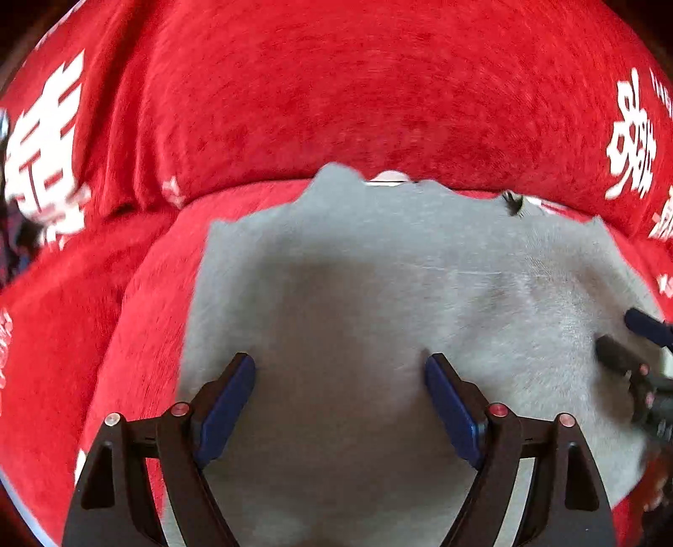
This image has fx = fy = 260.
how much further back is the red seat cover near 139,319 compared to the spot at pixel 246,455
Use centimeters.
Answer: Depth difference is 6.5 centimeters.
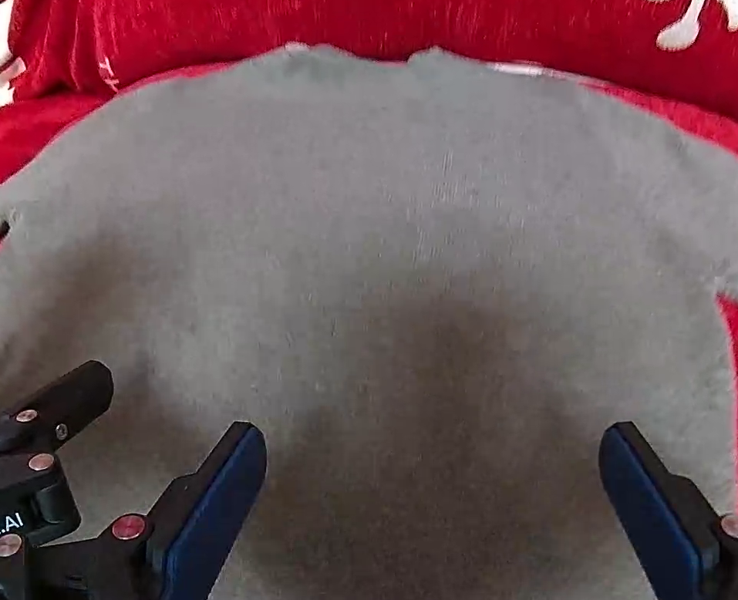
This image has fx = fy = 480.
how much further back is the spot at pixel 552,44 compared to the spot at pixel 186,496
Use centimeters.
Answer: Depth difference is 22.3 centimeters.
